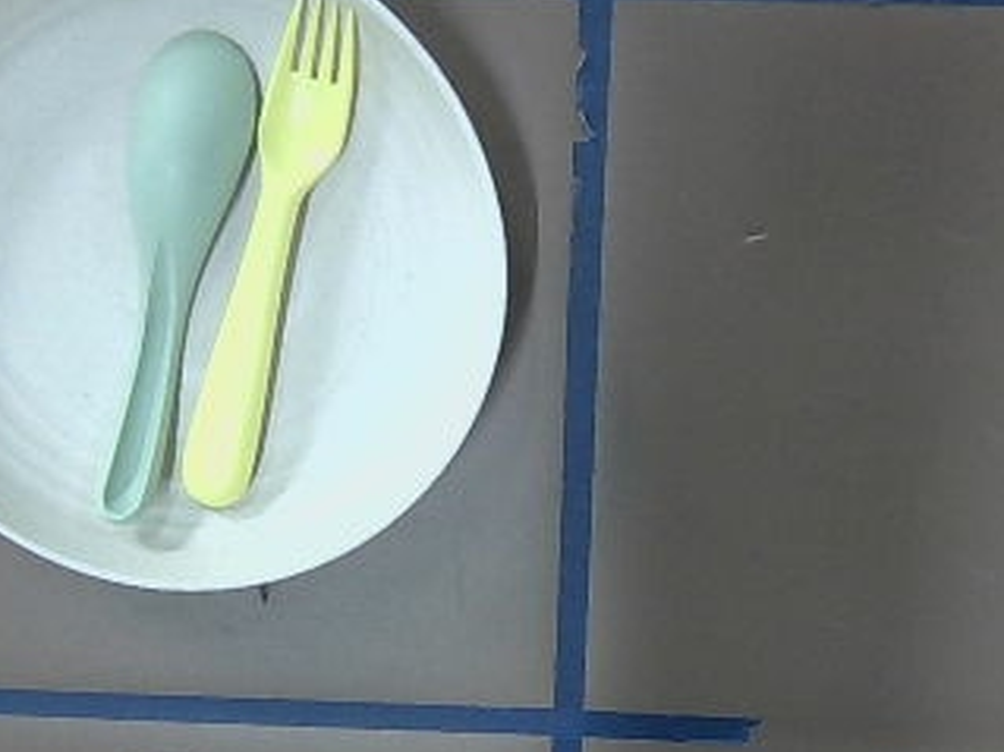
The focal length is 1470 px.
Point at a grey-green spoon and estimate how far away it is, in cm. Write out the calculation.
Position in the image: (165, 224)
Edges: (128, 524), (210, 33)
Size in the image = √((210 - 128)² + (524 - 33)²) = 498 px
Physical size ≈ 15.2 cm
Depth = focal length × physical size / size in the image = 1470 × 15.2 / 498 = 44.9 cm
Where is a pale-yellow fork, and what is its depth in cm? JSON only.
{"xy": [262, 272], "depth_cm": 44.5}
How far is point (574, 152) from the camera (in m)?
0.442
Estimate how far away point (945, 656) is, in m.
0.480
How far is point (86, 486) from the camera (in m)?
0.471
